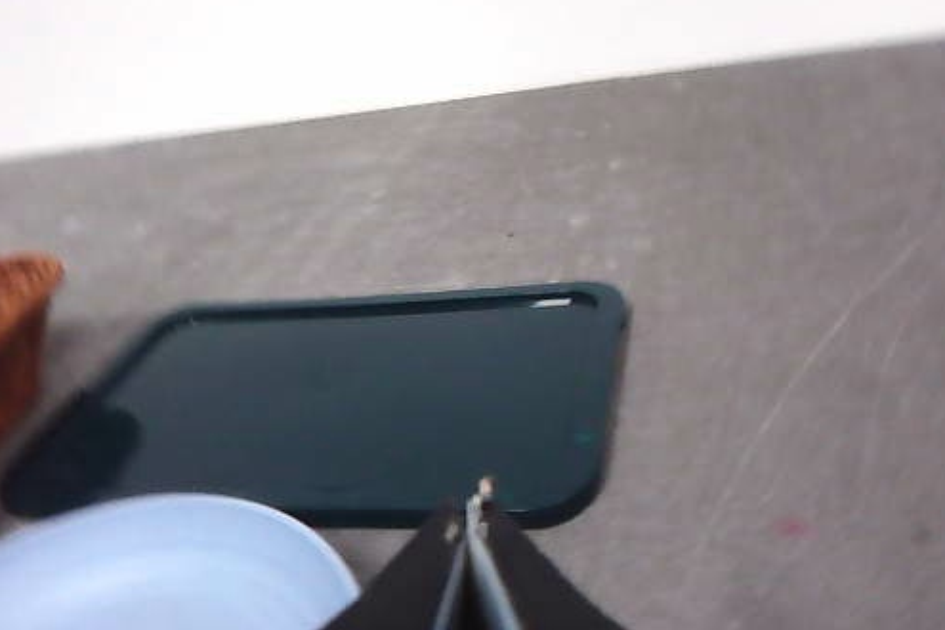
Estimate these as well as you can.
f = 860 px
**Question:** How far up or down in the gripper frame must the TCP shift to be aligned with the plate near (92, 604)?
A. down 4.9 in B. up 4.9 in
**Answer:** A

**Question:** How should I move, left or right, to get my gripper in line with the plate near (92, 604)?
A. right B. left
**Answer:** B

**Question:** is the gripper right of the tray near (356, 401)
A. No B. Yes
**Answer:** B

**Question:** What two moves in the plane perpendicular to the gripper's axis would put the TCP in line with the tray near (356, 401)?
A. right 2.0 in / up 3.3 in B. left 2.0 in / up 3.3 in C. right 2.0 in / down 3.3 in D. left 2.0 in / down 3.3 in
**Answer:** D

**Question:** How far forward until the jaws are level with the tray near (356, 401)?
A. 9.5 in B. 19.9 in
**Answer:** A

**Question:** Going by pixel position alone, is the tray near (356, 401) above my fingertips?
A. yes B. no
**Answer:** A

